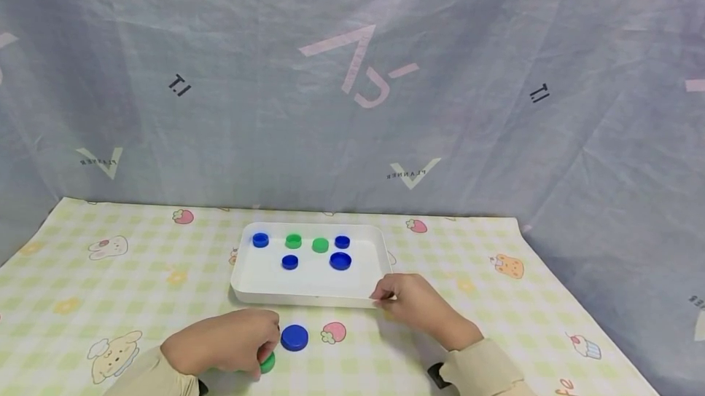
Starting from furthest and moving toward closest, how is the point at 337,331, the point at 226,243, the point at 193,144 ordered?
the point at 226,243, the point at 193,144, the point at 337,331

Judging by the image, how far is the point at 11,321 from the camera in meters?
0.458

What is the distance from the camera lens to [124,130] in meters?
0.570

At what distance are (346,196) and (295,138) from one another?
0.696 feet

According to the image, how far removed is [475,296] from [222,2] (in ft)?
2.147

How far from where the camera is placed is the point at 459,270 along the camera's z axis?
69.5cm

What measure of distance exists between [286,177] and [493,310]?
450 mm

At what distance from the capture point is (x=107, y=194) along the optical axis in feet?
2.237

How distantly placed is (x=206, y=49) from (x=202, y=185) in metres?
0.304

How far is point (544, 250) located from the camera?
0.800 m

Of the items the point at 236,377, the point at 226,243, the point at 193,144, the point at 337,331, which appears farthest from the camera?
the point at 226,243

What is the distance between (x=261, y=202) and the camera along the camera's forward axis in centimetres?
73.3

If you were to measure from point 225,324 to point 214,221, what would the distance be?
1.199ft

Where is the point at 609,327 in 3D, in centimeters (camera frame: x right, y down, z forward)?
(43.7, 24.7, 66.5)

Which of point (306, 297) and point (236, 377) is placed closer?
point (236, 377)

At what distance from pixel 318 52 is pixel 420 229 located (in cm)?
47.6

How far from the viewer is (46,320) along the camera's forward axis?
0.470 meters

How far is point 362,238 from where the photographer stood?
0.705 meters

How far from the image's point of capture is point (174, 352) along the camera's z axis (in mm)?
347

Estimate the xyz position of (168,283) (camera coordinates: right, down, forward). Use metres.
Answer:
(-0.313, 0.162, 0.562)

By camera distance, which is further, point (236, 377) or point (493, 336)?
point (493, 336)

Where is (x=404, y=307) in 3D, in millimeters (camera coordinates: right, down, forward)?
(68, 163, 482)
